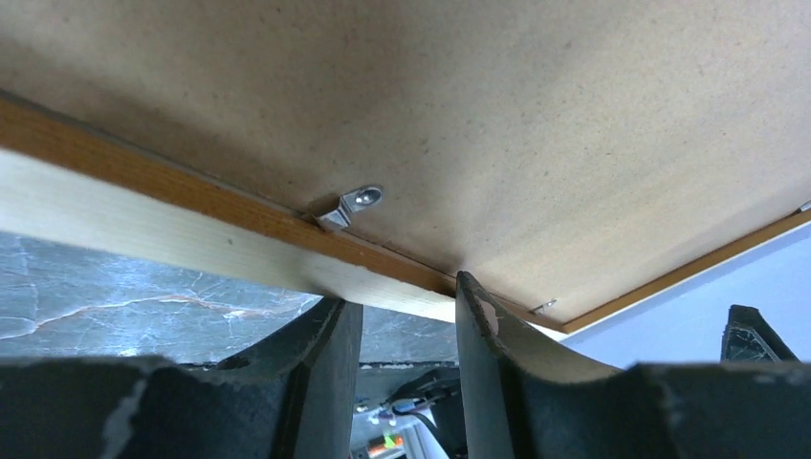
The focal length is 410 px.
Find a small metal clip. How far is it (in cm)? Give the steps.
Location: (364, 196)
Opposite edges: (321, 226), (381, 187)
Apparent size = sqrt((381 - 321)^2 + (226 - 187)^2) = 72 px
True size: about 1.9 cm
Distance = focal length * true size / apparent size = 410 * 1.9 / 72 = 10.8 cm
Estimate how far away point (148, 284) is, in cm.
11.0
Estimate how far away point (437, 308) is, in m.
0.169
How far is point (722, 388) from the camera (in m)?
0.033
